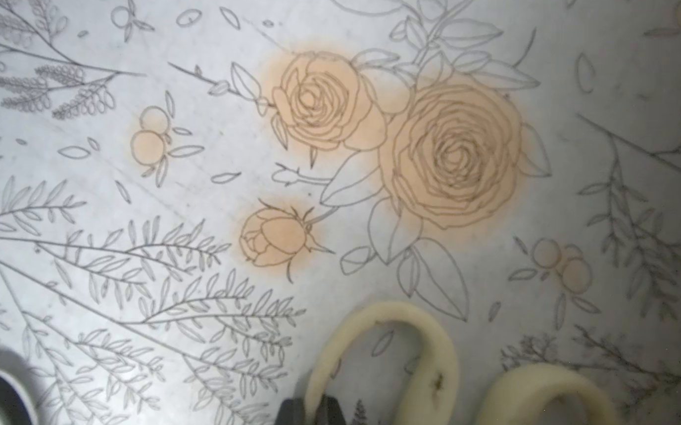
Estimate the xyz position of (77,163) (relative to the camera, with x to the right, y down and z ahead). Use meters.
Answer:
(-0.079, -0.014, 0.093)

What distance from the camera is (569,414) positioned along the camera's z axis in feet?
0.333

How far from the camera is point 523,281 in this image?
10.2 centimetres

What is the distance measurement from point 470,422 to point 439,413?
1.5cm

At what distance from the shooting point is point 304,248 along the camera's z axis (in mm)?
97

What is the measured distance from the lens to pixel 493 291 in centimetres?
10.1

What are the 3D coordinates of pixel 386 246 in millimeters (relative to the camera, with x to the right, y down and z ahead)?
(13, 9, 99)

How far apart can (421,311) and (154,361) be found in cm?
8.0

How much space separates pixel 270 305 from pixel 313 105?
5.6cm

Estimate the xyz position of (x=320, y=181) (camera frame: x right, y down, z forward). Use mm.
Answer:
(-6, -8, 98)

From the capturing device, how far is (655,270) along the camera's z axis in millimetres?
105

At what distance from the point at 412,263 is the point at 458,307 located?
0.018m

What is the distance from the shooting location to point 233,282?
9.5 cm

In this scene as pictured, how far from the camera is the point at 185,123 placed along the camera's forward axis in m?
0.096

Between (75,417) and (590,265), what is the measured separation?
158 millimetres

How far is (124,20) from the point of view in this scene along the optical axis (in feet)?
0.313

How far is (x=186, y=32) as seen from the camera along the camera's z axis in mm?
97

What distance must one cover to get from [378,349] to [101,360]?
8.3 cm
